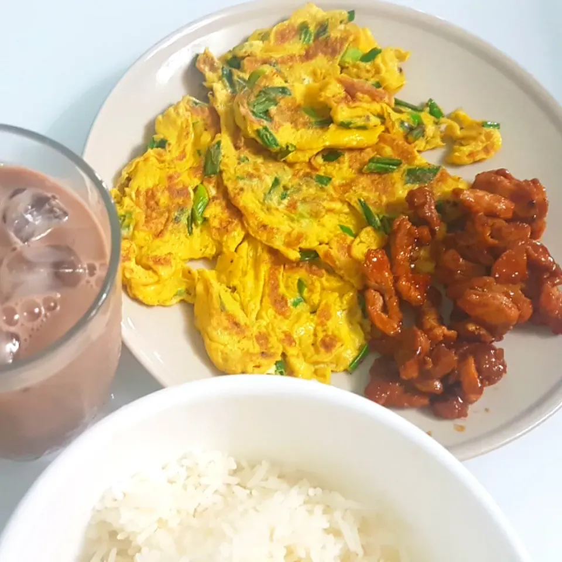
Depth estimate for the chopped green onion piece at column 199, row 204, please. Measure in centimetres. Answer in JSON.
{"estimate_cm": 47.1}
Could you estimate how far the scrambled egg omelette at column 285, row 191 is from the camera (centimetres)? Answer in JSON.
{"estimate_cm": 48.0}
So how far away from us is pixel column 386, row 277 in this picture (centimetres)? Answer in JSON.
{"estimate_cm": 45.2}
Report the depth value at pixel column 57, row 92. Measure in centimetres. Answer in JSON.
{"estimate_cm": 49.3}
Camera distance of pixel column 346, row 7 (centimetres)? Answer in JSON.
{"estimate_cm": 51.3}
